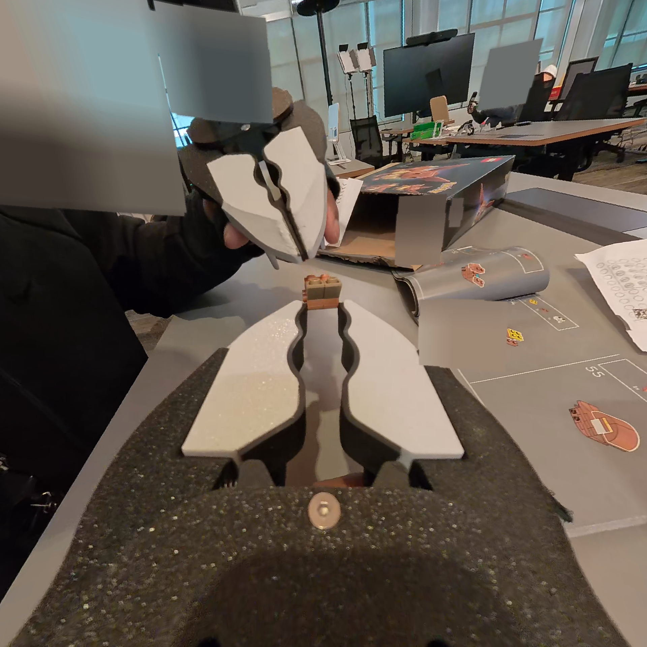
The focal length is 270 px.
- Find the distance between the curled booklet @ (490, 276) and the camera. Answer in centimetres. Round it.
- Close to 26 cm.
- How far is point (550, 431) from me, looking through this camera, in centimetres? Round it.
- I'd estimate 17 cm.
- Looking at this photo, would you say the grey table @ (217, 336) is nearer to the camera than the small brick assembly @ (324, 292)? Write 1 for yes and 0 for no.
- 0
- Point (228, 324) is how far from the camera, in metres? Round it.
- Somewhere near 0.34 m.
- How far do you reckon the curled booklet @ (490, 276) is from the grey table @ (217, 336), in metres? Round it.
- 0.30 m
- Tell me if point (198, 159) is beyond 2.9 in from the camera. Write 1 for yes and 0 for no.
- 1
